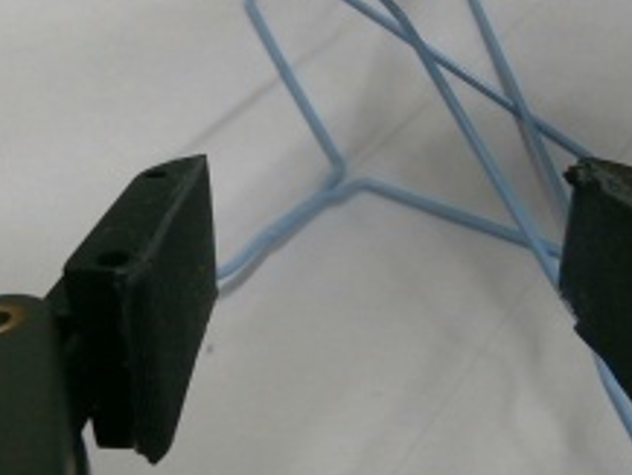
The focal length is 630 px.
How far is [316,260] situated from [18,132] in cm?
14.0

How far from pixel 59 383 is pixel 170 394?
0.023m

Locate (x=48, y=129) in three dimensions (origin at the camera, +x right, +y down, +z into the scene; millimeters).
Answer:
(-116, -46, 281)

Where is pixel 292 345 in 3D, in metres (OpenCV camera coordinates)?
(-0.008, 0.040, 0.233)

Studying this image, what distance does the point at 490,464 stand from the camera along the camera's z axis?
0.702ft

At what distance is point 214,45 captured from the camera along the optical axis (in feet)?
1.072

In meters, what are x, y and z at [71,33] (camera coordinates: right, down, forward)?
(-0.119, -0.100, 0.319)

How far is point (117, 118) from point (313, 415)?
16.1 cm

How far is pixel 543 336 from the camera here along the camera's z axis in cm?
24.7

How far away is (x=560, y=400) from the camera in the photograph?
9.09 inches

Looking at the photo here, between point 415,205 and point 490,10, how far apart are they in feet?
0.542

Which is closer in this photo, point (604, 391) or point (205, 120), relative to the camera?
point (604, 391)

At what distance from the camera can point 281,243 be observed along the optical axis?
10.20 inches

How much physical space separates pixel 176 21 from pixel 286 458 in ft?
0.759

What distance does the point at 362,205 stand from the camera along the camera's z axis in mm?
276

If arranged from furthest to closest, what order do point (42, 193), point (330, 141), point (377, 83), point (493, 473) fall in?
point (377, 83)
point (330, 141)
point (42, 193)
point (493, 473)

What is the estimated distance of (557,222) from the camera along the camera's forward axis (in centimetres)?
28.2

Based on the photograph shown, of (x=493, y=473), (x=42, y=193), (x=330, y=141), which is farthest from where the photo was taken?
(x=330, y=141)

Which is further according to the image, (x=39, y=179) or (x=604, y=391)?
(x=39, y=179)

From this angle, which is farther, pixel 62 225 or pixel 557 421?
pixel 62 225

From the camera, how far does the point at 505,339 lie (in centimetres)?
24.4

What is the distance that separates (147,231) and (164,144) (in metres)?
0.206

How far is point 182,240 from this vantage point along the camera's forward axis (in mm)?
95
